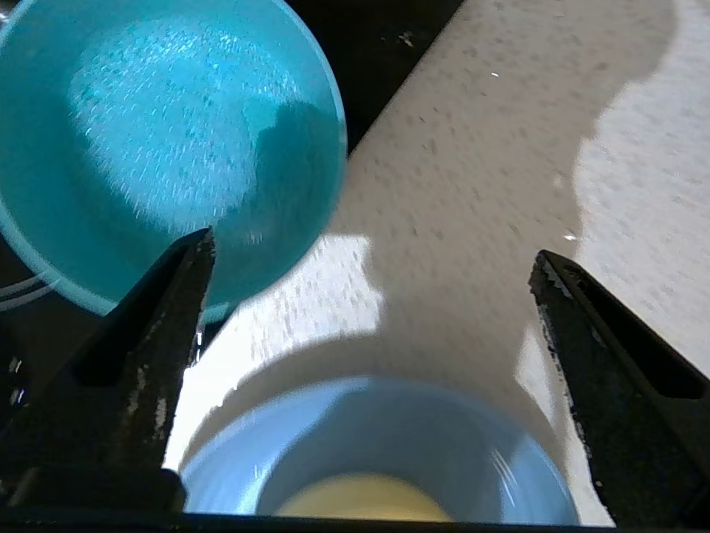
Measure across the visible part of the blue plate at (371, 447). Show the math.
Real span: about 15.1 cm
Edge pixels: (210, 442), (545, 453)
Apparent span = sqrt((545 - 210)^2 + (453 - 442)^2) = 335 px
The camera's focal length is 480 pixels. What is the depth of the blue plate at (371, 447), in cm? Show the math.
Distance from the camera = focal length * real span / apparent span = 480 * 15.1 / 335 = 21.6 cm
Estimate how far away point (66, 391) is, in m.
0.073
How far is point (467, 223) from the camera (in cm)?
21.4
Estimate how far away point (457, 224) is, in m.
0.214
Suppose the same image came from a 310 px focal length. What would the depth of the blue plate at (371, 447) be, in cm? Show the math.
Distance from the camera = focal length * real span / apparent span = 310 * 15.1 / 335 = 14.0 cm
